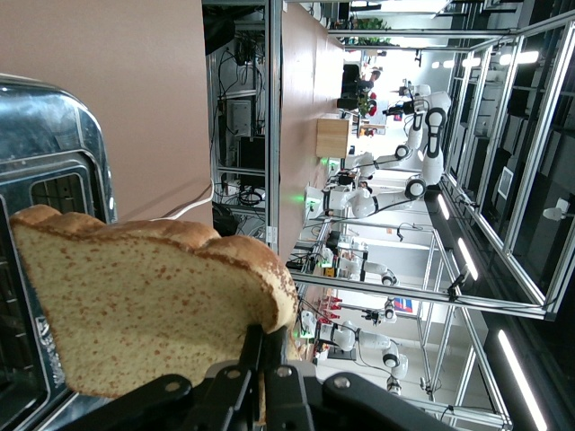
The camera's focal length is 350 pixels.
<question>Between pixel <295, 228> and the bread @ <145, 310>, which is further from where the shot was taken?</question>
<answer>pixel <295, 228></answer>
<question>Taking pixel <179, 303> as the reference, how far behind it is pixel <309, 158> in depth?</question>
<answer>190.9cm</answer>
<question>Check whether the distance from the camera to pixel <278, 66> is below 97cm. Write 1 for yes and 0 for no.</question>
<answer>0</answer>
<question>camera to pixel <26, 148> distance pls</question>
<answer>18.7cm</answer>
